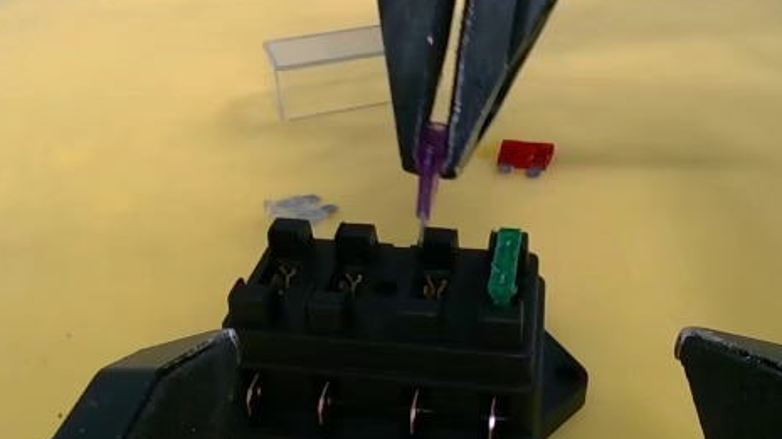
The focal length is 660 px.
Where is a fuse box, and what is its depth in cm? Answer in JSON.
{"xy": [394, 370], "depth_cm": 12.8}
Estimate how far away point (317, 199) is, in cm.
21.8
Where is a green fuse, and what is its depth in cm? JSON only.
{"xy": [507, 266], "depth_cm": 12.6}
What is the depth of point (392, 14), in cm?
11.2
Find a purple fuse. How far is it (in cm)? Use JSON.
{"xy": [429, 175], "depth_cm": 11.8}
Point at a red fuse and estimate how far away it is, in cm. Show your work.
Location: (527, 157)
Endpoints: (498, 155), (550, 160)
Size in the image = sqrt((550 - 498)**2 + (160 - 155)**2) = 52 px
True size ~ 1.8 cm
Depth = focal length * true size / size in the image = 660 * 1.8 / 52 = 22.8 cm
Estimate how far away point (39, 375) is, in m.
0.16
